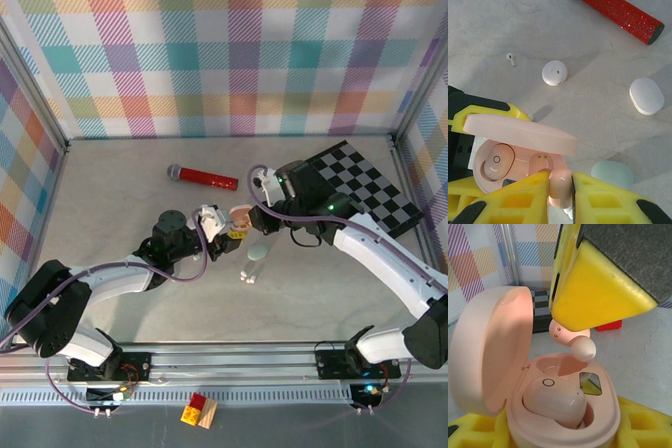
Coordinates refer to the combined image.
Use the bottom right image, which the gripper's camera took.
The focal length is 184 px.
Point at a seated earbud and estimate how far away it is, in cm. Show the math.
Position in the image: (553, 403)
Edge pixels: (526, 387), (585, 412)
Span in pixels = √((585 - 526)² + (412 - 387)²) = 64 px
True span ≈ 2.1 cm
Distance = focal length × true span / span in pixels = 184 × 2.1 / 64 = 6.0 cm
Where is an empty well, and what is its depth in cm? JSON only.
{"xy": [551, 364], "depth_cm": 9.2}
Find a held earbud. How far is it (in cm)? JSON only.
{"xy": [574, 341], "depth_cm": 9.1}
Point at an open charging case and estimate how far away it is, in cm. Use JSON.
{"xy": [604, 420], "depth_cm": 5.6}
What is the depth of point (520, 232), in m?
0.68
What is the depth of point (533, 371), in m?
0.08
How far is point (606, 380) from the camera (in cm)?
7.7
